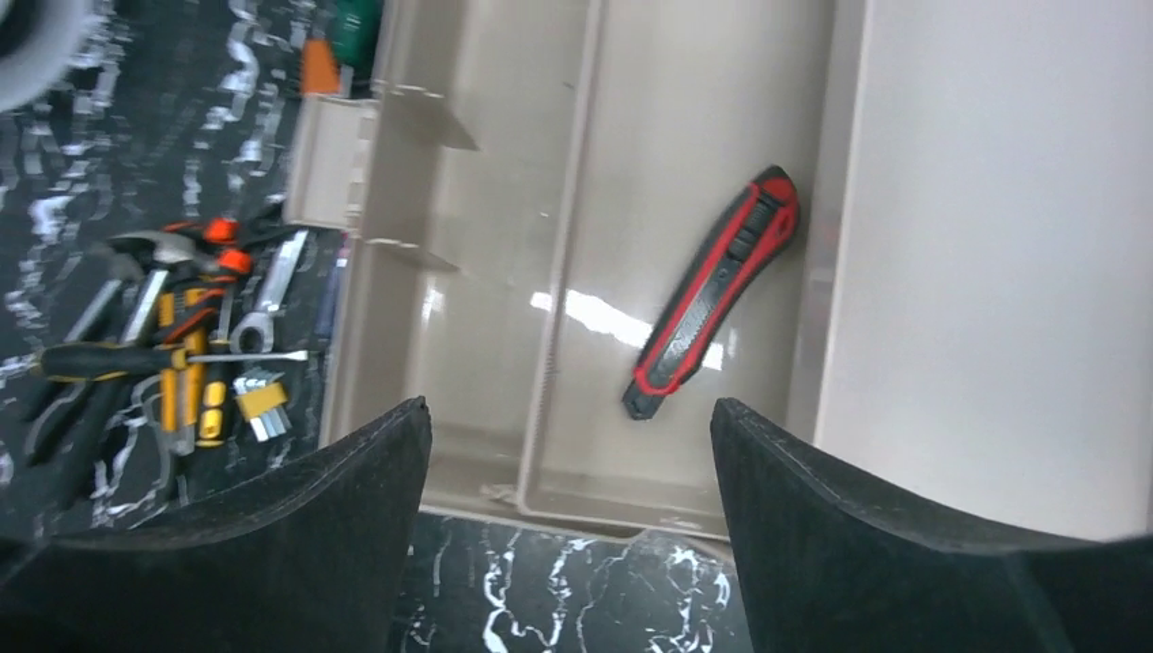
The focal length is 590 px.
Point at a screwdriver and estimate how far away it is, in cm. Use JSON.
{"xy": [74, 361], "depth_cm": 44.0}
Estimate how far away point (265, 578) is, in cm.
7.0
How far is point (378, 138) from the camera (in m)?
0.380
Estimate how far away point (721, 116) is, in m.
0.339
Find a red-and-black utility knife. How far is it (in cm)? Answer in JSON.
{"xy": [751, 237], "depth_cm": 31.8}
